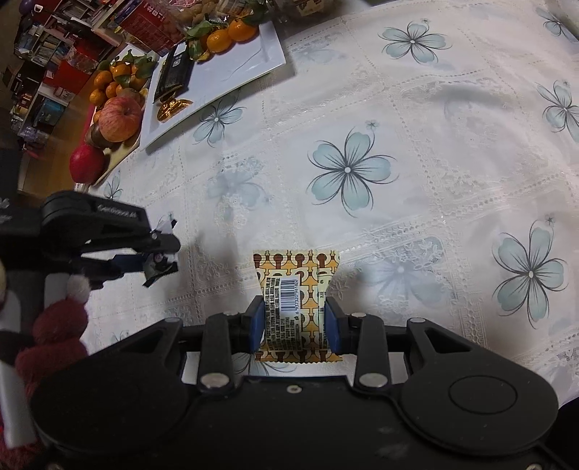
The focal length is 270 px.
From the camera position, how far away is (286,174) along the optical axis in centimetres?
25.2

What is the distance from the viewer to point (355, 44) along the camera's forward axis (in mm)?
248

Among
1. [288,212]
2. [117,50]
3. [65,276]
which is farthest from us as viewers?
[117,50]

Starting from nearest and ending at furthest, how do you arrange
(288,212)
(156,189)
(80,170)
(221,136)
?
(288,212) < (221,136) < (156,189) < (80,170)

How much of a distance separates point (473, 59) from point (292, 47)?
0.714 feet

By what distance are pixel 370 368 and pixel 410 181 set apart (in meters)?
0.180

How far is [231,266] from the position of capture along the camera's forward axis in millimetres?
259

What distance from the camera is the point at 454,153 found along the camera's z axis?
0.192 m

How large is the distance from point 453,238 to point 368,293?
0.080m

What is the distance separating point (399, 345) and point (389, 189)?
0.153 metres

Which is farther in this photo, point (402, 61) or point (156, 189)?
point (156, 189)

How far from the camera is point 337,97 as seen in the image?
245 millimetres

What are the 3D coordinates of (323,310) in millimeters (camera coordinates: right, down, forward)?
(14, 38, 136)

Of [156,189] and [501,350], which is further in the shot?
[156,189]

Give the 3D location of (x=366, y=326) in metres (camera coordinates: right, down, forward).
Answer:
(0.024, 0.031, 0.087)

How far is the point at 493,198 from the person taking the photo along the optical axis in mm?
173

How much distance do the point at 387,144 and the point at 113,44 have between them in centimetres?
262.4

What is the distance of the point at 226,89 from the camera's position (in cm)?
28.2

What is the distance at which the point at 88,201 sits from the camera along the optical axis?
0.126 meters

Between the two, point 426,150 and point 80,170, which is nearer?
point 426,150

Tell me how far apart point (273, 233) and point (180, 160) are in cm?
17.8

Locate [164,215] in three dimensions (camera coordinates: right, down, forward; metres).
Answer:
(-0.167, -0.028, 0.314)

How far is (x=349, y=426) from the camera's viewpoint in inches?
1.67
